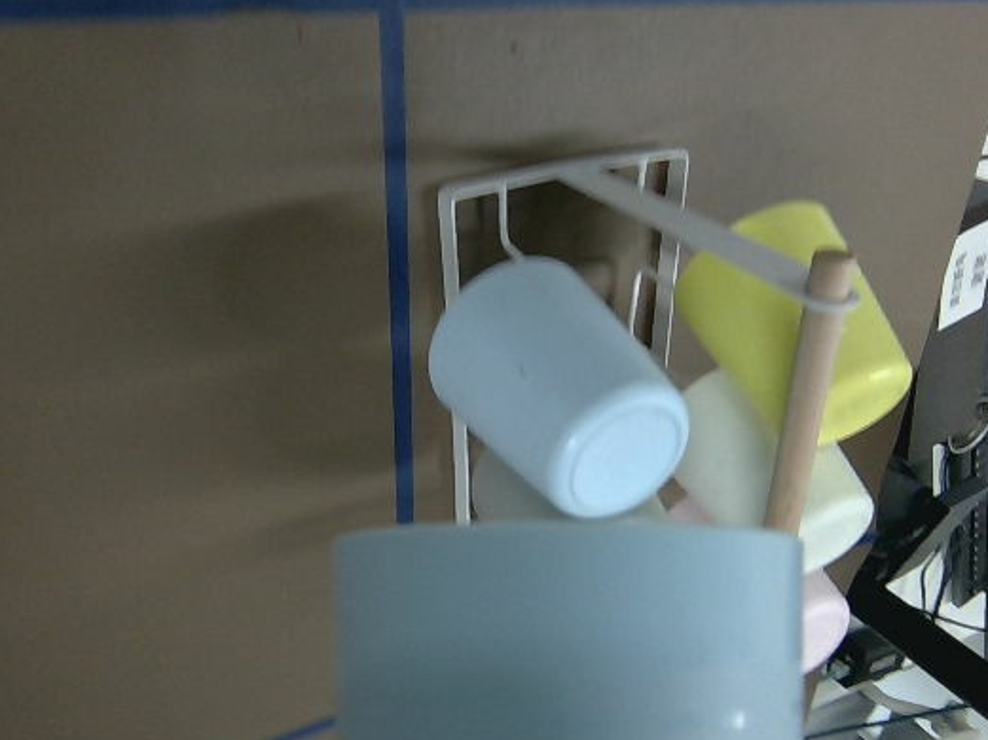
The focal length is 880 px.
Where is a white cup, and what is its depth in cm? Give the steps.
Position in the image: (535, 363)
Edges: (462, 290), (658, 486)
Size in the image = sqrt((658 - 462)^2 + (486 - 290)^2) = 277 px
True size: about 10.3 cm
Distance from the camera = focal length * true size / size in the image = 880 * 10.3 / 277 = 32.7 cm
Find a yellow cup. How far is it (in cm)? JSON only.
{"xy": [740, 319], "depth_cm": 35.8}
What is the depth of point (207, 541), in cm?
42.5
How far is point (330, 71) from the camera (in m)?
0.349
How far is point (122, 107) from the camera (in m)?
0.320
